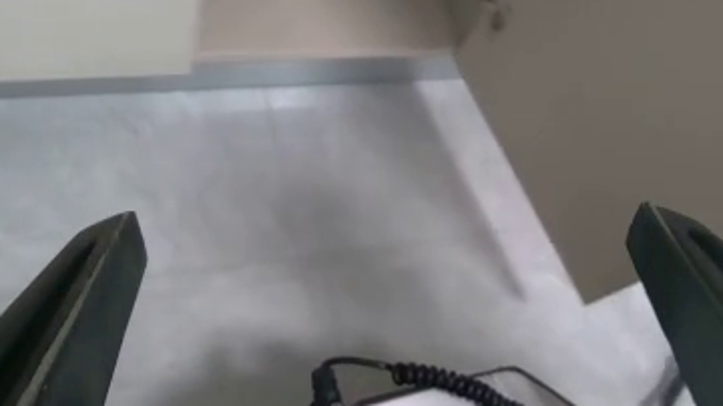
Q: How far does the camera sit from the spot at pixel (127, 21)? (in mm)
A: 697 mm
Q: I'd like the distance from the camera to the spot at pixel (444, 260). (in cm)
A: 93.5 cm
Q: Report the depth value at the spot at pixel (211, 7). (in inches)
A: 32.8 in
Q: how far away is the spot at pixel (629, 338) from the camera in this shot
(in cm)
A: 98.2 cm
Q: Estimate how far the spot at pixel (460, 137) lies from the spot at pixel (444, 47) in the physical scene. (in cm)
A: 16.6 cm
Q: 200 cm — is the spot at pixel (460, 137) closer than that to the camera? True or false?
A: true
